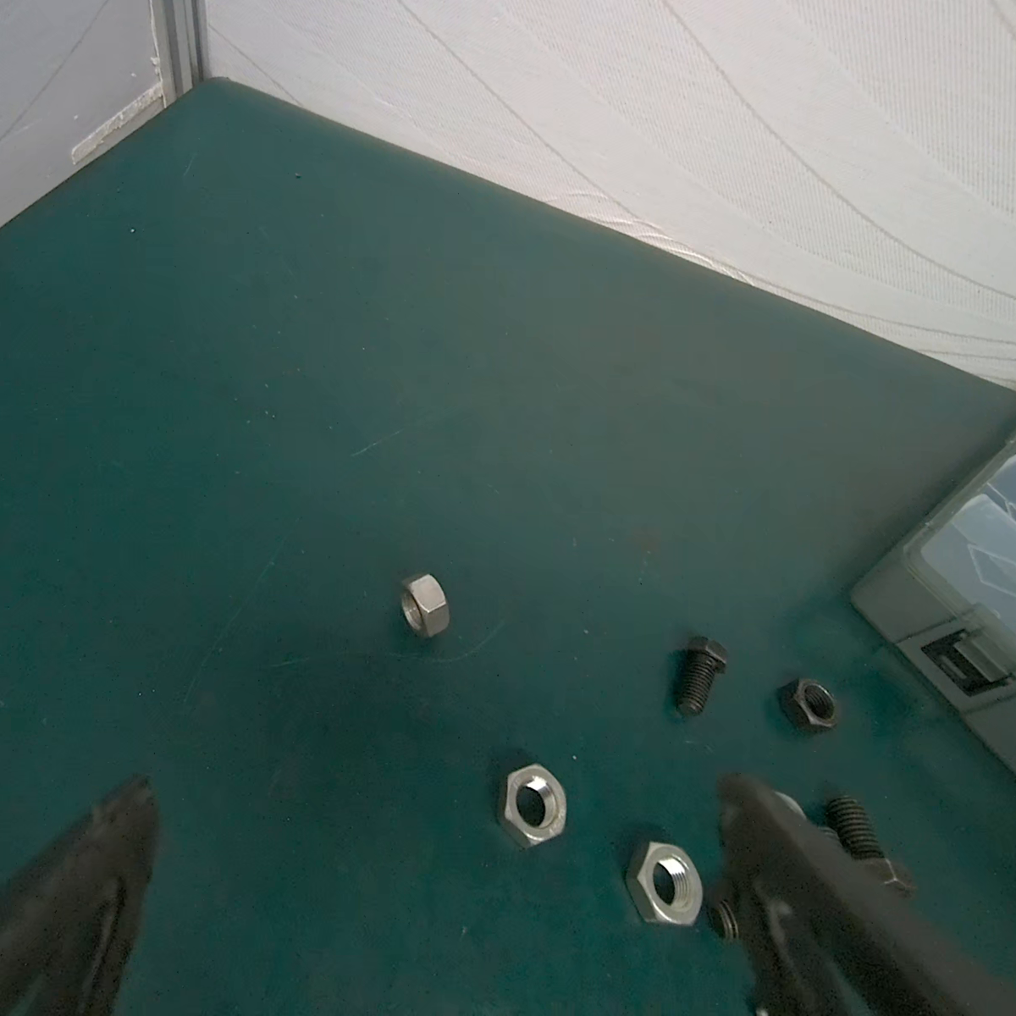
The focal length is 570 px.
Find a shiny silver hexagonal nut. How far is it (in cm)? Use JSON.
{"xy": [532, 777], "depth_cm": 22.0}
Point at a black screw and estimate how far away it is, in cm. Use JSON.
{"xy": [707, 654], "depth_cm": 26.3}
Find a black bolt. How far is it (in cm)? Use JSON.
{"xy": [847, 816], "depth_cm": 23.7}
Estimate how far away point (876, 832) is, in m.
0.24
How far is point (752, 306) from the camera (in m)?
0.46
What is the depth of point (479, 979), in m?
0.19
